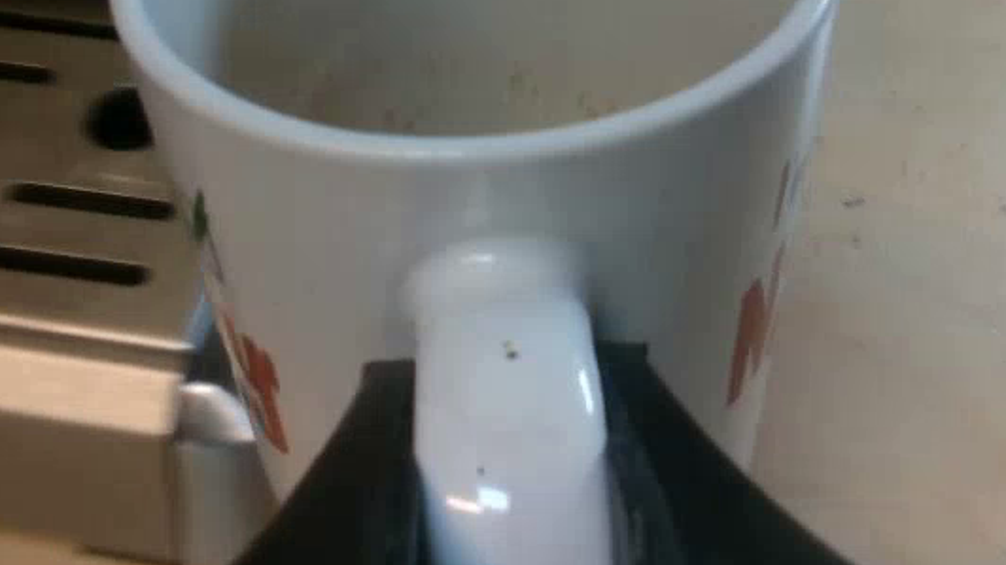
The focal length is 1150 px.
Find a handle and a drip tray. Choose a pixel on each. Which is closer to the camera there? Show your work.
Handle: at (507, 395), depth ≈ 9.5 cm
Drip tray: at (53, 397), depth ≈ 20.5 cm
Compare the depths: 9.5 < 20.5
Closer: handle
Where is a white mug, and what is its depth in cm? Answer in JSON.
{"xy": [473, 33], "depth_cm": 18.0}
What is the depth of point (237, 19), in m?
0.153
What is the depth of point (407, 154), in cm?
10.5
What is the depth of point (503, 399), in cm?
9.4
